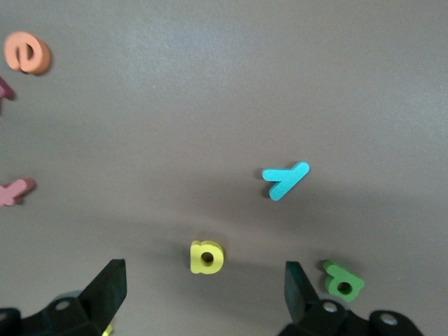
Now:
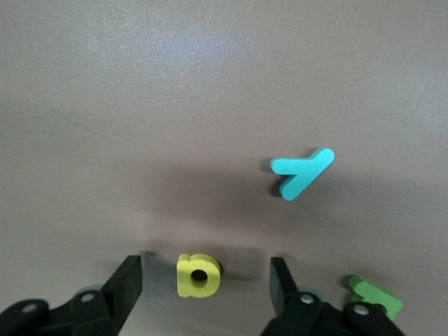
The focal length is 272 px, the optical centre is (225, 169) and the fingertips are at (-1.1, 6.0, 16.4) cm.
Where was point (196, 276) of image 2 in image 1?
[205, 257]
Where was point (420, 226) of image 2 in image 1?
[379, 223]
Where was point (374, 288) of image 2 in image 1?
[342, 270]
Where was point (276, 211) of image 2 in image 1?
[265, 209]
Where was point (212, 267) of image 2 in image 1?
[217, 250]
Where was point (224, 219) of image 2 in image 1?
[226, 214]
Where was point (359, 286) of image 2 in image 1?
[330, 268]
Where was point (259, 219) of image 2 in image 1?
[253, 214]
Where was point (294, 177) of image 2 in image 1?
[279, 183]
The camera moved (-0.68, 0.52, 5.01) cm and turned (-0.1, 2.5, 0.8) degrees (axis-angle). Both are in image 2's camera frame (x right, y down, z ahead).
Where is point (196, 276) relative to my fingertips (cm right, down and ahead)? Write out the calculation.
Same point in image 1: (205, 257)
Lens distortion: small
Without the rotation = (205, 257) rotated by (0.1, -2.5, -0.8) degrees = (194, 257)
Shift in y = 257 - 276 = -19 px
Pixels from centre = 257 - 169 = 88 px
Depth = (focal length * move down - pixels from centre * move ahead) / shift = (272 * 0.52 - 88 * 5.01) / (-19) = (141.44 - 440.88) / (-19) = -299.44 / (-19) = 15.8 cm
Right of the camera = (x - centre x) * depth / focal length = (196 - 225) * 15.8 / 272 = -1.7 cm
Down from the camera = (y - centre y) * depth / focal length = (276 - 169) * 15.8 / 272 = 6.2 cm
Offset = (right, down, depth) - fingertips = (-1.7, 6.2, 15.8) - (-1.1, 6.0, 16.4) = (-0.6, 0.2, -0.6) cm
Would closing now pinch that exact spot? yes
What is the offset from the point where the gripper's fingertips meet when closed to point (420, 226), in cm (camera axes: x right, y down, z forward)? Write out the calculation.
Same point in image 1: (379, 223)
Lens distortion: small
Without the rotation = (379, 223) rotated by (0.1, -2.5, -0.8) degrees = (364, 219)
Shift in x = 364 - 420 = -56 px
Pixels from centre = 364 - 225 = 139 px
Depth = (focal length * move right - pixels from centre * move ahead) / shift = (272 * (-0.68) - 139 * 5.01) / (-56) = (-184.96 - 696.39) / (-56) = -881.35 / (-56) = 15.7 cm
Right of the camera ≈ 11.4 cm
Down from the camera ≈ 3.4 cm
Offset = (right, down, depth) - fingertips = (11.4, 3.4, 15.7) - (-1.1, 6.0, 16.4) = (12.5, -2.6, -0.7) cm
Would closing now pinch that exact spot? no
